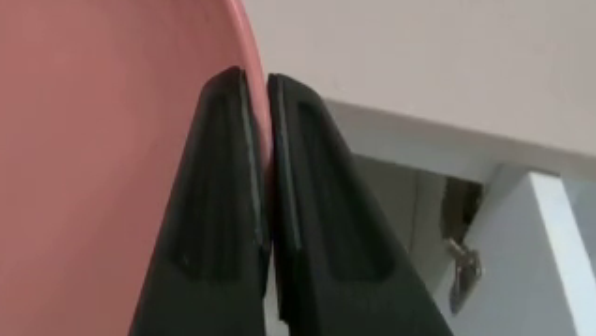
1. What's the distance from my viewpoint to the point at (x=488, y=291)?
43.6 centimetres
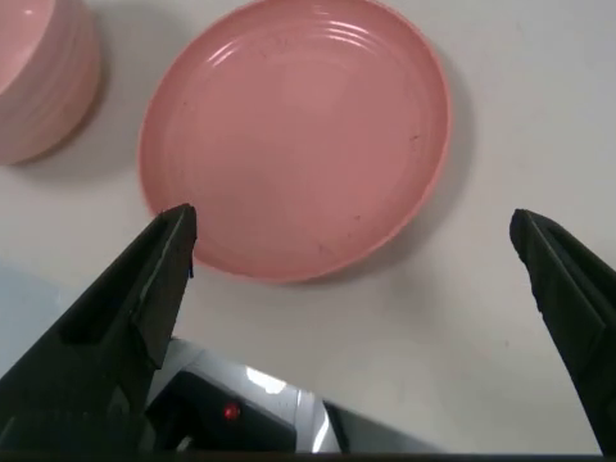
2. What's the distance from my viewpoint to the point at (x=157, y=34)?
32.5 centimetres
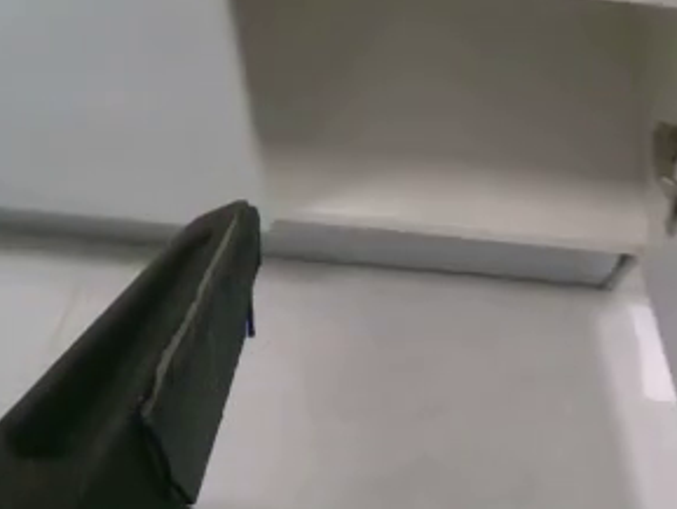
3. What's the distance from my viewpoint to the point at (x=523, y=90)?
78.6 centimetres
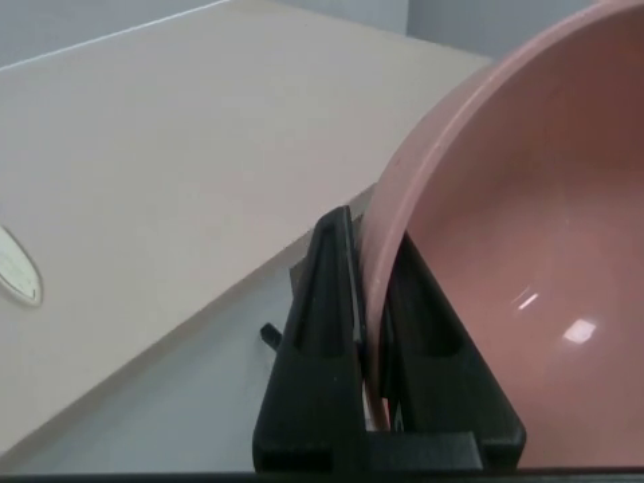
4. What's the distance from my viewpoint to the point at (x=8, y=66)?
66.3 centimetres
